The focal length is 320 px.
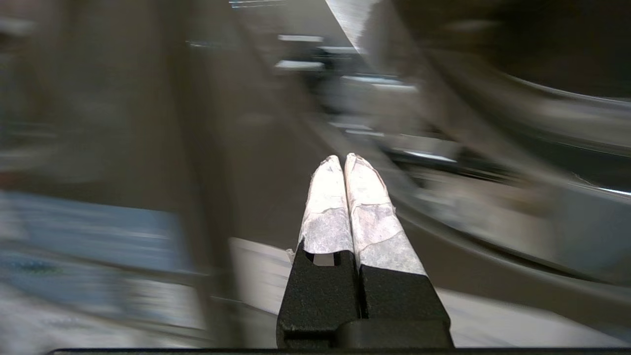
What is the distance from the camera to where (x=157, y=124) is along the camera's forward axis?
320 mm

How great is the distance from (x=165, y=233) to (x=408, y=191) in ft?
0.990

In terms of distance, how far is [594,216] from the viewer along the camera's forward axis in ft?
0.567

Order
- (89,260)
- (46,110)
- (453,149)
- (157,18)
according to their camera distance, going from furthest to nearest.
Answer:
(89,260) > (46,110) > (157,18) > (453,149)

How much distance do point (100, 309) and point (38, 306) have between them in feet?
0.505

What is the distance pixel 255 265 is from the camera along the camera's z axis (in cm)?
32.0

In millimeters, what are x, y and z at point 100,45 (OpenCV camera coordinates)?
(-198, -121, 290)

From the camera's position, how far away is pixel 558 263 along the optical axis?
19.5 centimetres

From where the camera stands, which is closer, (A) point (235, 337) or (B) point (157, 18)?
(B) point (157, 18)

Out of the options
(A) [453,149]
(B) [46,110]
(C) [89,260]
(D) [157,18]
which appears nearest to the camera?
(A) [453,149]

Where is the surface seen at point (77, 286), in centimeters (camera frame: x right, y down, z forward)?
(-36.1, 16.3, 47.7)

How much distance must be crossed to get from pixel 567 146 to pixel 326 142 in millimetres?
135

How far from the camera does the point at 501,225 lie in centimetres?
19.5

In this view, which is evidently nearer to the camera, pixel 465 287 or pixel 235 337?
pixel 465 287

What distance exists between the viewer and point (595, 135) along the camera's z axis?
0.522ft

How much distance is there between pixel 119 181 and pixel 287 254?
0.220m

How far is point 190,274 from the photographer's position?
0.408 m

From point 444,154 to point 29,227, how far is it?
54.7 cm

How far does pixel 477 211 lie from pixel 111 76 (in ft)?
1.097

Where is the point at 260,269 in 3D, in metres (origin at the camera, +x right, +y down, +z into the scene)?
(-0.057, 0.092, 0.320)

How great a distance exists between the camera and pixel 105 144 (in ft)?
1.125

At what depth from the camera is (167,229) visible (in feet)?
1.241

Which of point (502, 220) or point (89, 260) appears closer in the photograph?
point (502, 220)
